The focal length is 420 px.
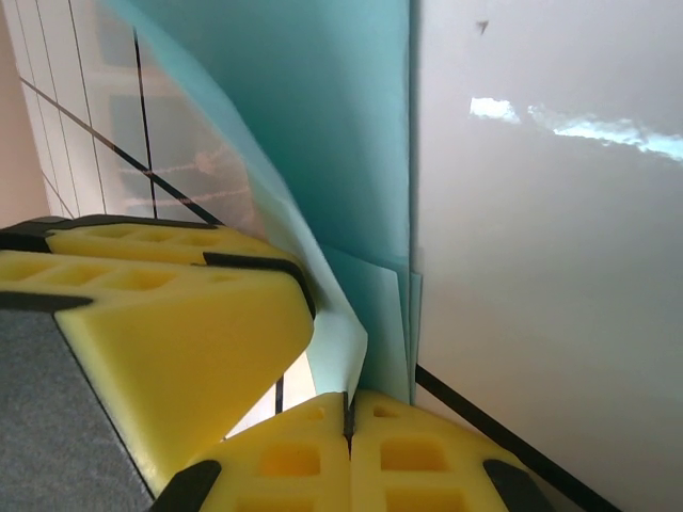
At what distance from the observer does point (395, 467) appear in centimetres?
7.2

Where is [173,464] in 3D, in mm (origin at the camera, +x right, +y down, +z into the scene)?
(-27, 33, 68)

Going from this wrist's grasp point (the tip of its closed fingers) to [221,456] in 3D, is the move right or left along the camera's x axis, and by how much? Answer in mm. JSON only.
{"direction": "left", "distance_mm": 21}

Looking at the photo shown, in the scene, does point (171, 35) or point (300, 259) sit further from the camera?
point (171, 35)

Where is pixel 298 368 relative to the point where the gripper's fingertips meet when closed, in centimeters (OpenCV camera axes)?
(-1.4, -0.5, 2.2)

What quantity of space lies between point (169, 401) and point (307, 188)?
49 millimetres

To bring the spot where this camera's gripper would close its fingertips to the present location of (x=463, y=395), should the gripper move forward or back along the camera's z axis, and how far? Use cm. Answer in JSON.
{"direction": "back", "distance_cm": 2.1}

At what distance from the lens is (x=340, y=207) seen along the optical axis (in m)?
0.084

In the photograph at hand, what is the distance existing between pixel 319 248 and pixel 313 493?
4.9cm

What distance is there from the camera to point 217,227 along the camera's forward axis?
0.119 meters

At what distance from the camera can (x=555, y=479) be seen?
0.204 ft

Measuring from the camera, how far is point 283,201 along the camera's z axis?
0.097 meters

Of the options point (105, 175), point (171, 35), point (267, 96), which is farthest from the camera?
point (105, 175)

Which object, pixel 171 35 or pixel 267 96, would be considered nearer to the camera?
pixel 267 96

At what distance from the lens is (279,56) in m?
0.087

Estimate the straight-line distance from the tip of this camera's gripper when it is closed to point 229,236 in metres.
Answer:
0.054

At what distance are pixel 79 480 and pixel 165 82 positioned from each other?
121 millimetres

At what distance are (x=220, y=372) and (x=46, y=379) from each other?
0.085 ft

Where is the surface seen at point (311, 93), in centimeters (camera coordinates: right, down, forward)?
(-0.6, -3.3, 8.2)

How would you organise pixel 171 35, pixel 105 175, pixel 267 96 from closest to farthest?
pixel 267 96 < pixel 171 35 < pixel 105 175

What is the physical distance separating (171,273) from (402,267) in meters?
0.044

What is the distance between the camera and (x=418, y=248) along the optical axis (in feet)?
0.236

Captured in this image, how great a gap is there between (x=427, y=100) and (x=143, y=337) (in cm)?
5.7

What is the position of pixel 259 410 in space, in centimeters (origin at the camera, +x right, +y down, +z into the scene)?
(-2.8, 5.1, 14.3)

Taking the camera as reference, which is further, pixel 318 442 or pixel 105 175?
pixel 105 175

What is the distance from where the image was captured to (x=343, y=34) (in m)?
0.072

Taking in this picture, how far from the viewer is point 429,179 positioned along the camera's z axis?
0.220ft
